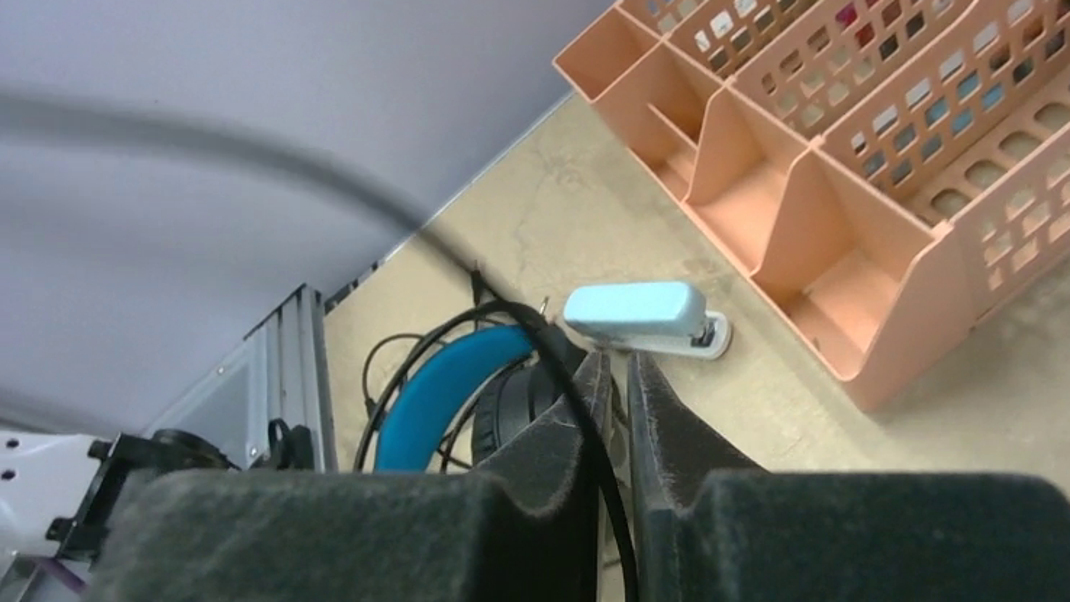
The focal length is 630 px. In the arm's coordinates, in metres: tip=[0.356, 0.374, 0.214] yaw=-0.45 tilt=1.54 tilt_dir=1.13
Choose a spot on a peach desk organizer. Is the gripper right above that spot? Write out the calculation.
Peach desk organizer: pixel (859, 128)
Spot straight below the gripper: (844, 557)
Offset right in the picture ~ 0.067 m
Offset up in the picture ~ 0.172 m
Picture right, in the arm's axes = (cos(yaw), sin(yaw)) = (cos(-0.45), sin(-0.45)) = (0.900, -0.435)
Picture up, in the arm's axes = (-sin(yaw), cos(yaw)) = (0.435, 0.900)
Move = offset right * picture right + offset up * picture up = 0.067 * (0.900, -0.435) + 0.172 * (0.435, 0.900) = (0.135, 0.126) m
Target = tip + move = (0.356, 0.374) + (0.135, 0.126) = (0.491, 0.500) m
Length of the move = sqrt(0.135**2 + 0.126**2) = 0.185 m
Lined up (within 0.02 m)? 0.185 >= 0.02, so no
